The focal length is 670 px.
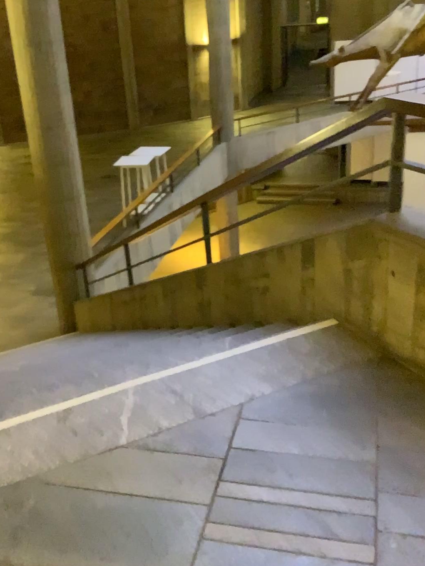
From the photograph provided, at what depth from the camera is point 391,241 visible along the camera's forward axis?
2.47 m

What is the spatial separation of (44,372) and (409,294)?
2.02 m

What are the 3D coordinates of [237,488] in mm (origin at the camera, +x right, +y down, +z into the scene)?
(74, 601, 1997)

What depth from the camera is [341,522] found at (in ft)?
6.10

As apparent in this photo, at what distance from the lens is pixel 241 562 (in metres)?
1.75

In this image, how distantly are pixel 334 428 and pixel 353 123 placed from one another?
1240mm

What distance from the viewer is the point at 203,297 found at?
417 cm

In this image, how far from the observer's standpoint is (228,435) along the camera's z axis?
2.23m

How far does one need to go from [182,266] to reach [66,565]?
294 centimetres

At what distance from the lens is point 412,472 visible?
2025 mm

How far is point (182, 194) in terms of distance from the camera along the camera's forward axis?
13.5 feet

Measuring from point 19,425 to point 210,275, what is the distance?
1971 mm

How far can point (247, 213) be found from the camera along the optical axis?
12.0 feet

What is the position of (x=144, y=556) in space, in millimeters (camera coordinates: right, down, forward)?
(-178, 714, 1778)

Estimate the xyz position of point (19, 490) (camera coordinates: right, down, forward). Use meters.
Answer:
(-0.58, 0.63, 2.04)

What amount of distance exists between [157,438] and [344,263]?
109cm

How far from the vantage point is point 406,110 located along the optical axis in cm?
236

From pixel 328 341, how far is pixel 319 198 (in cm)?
71
